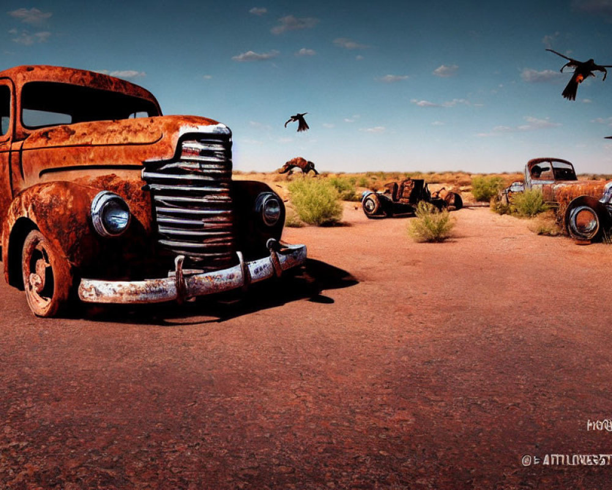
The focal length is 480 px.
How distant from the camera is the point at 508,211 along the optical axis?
1566 cm

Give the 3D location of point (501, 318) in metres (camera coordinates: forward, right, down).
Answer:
(4.43, 1.79, 0.67)

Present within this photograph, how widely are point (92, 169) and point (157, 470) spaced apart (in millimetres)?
3200

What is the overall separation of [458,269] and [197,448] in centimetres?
553

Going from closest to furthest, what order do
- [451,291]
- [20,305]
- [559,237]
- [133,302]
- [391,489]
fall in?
[391,489]
[133,302]
[20,305]
[451,291]
[559,237]

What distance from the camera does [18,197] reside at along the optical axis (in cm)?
421

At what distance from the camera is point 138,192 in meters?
4.21

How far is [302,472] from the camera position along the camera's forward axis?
2055 millimetres

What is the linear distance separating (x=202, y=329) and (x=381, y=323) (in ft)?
5.09

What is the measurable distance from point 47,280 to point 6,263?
703 millimetres

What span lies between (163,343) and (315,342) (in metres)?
1.16

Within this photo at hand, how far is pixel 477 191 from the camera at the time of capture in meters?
23.4

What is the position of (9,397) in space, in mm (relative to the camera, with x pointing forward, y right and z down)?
(2703, -1658, 850)

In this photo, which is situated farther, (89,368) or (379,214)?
(379,214)

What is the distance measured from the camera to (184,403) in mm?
2682

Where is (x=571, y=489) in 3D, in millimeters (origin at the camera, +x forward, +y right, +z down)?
(1959, 1077, 991)

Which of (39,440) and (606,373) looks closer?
(39,440)

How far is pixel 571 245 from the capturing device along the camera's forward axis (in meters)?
9.19

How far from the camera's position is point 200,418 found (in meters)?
2.51

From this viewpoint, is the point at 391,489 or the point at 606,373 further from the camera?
the point at 606,373

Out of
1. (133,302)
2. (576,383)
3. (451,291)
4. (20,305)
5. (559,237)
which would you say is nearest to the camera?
(576,383)

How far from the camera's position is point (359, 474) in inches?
80.5

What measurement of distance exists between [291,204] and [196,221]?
11.0 meters
